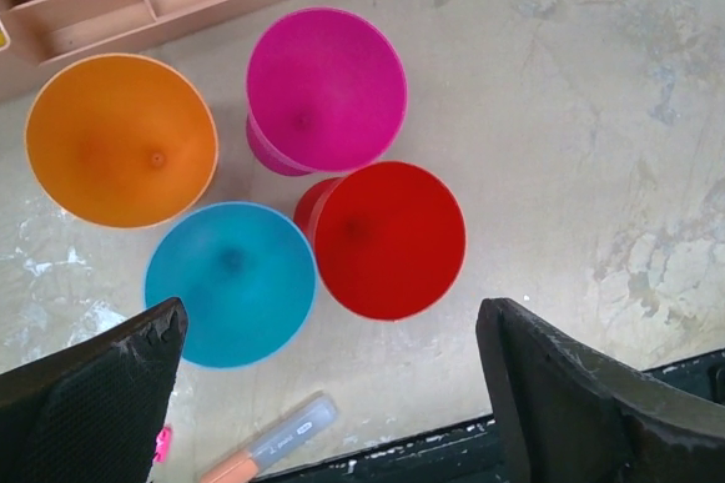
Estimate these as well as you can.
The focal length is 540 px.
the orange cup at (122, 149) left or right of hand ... Left.
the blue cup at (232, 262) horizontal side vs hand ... Left.
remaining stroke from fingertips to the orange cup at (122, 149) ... 6.8 inches.
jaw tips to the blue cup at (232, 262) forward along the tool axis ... 5.6 inches.
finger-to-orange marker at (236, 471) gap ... 12.9 inches.
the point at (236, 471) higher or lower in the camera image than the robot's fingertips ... Lower.
